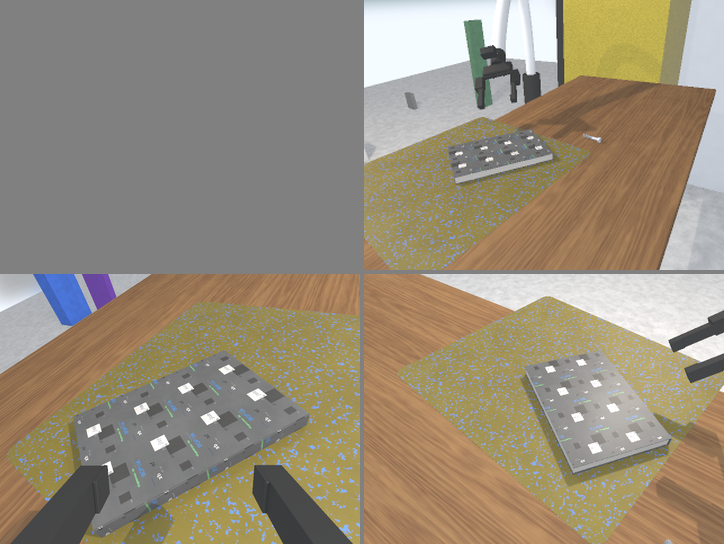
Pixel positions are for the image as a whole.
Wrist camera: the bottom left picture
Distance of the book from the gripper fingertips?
Roughly 12.5cm
